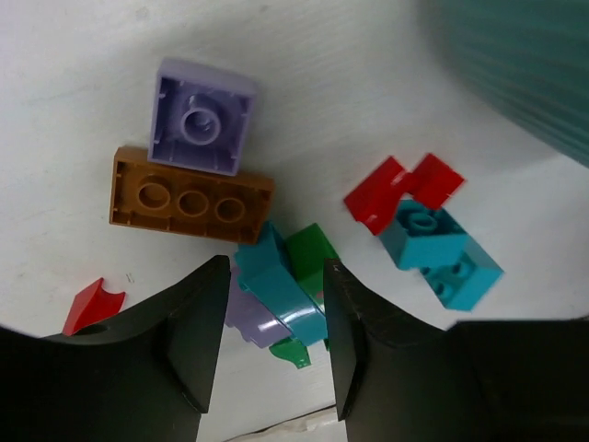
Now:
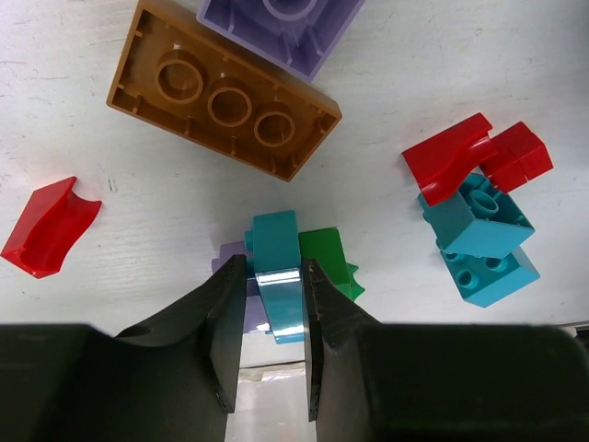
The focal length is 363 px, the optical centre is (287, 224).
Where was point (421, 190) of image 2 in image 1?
[365, 224]
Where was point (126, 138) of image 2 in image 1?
[131, 241]
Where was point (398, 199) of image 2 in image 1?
[358, 235]
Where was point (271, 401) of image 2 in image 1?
out of view
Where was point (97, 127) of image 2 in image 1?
[109, 239]
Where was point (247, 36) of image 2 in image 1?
[183, 160]
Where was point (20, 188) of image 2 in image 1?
[66, 295]
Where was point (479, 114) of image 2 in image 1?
[390, 156]
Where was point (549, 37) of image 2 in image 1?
[415, 92]
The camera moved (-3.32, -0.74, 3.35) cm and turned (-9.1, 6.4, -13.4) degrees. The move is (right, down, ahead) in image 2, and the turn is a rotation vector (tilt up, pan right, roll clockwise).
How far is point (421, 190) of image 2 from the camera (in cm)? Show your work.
In image 1: (365, 224)
Lens distortion: small
Corrected for the turn = (365, 224) rotated by (9.1, -6.4, 13.4) degrees = (329, 180)
Disparity in x = 329 - 421 = -92 px
Pixels from centre = 329 - 287 = 42 px
Depth = (focal length × move right - pixels from centre × move ahead) / disparity = (363 × (-3.32) - 42 × 3.35) / (-92) = (-1205.16 - 140.7) / (-92) = -1345.86 / (-92) = 14.6 cm
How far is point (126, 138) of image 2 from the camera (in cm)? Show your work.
In image 1: (131, 241)
Lens distortion: small
Corrected for the turn = (131, 241) rotated by (9.1, -6.4, 13.4) degrees = (85, 139)
Disparity in x = 85 - 126 = -41 px
Pixels from centre = 85 - 287 = -202 px
Depth = (focal length × move right - pixels from centre × move ahead) / disparity = (363 × (-3.32) - (-202) × 3.35) / (-41) = (-1205.16 - (-676.7)) / (-41) = -528.46 / (-41) = 12.9 cm
